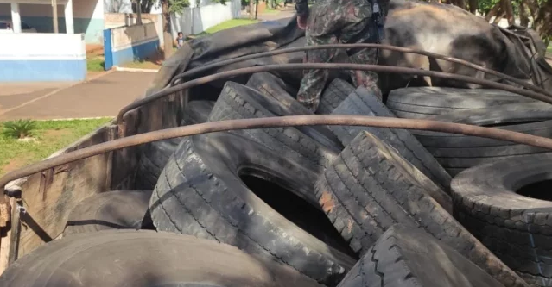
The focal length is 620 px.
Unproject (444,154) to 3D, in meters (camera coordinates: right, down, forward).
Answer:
(0.97, 0.06, 3.54)

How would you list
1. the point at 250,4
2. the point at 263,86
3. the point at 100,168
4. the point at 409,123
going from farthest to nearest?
the point at 250,4 > the point at 263,86 > the point at 100,168 > the point at 409,123

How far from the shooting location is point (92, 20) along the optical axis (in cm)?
2673

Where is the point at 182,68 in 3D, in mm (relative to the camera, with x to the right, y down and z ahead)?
(-725, -582, 4869)

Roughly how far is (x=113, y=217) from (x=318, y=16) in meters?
2.89

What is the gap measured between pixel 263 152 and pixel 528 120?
70.6 inches

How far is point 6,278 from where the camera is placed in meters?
1.73

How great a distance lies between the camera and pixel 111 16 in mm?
29579

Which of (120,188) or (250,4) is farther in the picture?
(250,4)

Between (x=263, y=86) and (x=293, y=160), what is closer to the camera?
(x=293, y=160)

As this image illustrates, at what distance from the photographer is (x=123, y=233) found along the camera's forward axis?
2162 mm

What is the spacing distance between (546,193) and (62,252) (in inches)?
95.5

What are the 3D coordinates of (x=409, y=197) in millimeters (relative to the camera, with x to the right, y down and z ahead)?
(525, 215, 2434)

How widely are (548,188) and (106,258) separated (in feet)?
7.54

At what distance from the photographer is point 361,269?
1759 mm

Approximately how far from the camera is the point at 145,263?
1991mm

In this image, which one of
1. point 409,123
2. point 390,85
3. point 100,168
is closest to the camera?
point 409,123

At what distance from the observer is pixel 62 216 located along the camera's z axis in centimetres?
268

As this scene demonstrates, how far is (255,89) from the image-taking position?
420 cm

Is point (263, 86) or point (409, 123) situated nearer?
point (409, 123)

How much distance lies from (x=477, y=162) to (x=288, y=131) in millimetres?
1095

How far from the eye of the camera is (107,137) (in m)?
3.44

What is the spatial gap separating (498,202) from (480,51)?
11.7 ft
